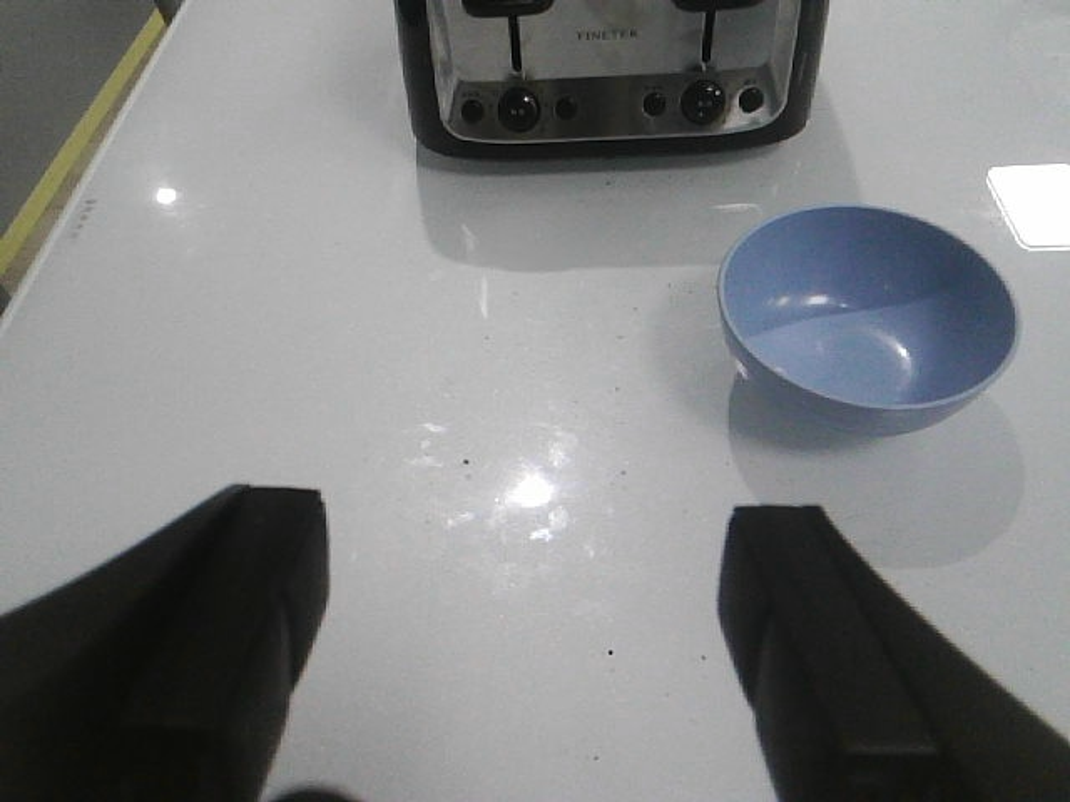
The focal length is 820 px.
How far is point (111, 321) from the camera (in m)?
0.49
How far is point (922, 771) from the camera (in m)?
0.07
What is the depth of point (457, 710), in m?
0.33
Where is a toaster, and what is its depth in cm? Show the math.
Pixel: (522, 79)
Endpoints: (405, 78), (815, 78)
Size in the image = 815 - 405 = 410 px
Physical size ≈ 25.4 cm
Depth = focal length × physical size / size in the image = 820 × 25.4 / 410 = 50.8 cm
